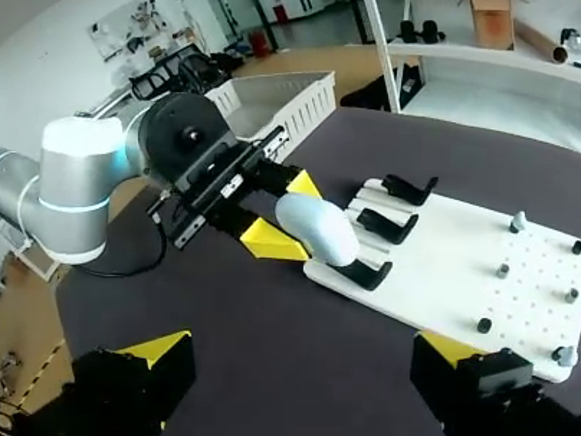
1. From this photo, how wide is the case?
A: 0.5in B: 2.3in C: 1.1in
C
2. Which is the more faraway one, the case or the board?
A: the board B: the case
A
3. The case length?
A: 2.2in B: 1.0in
A
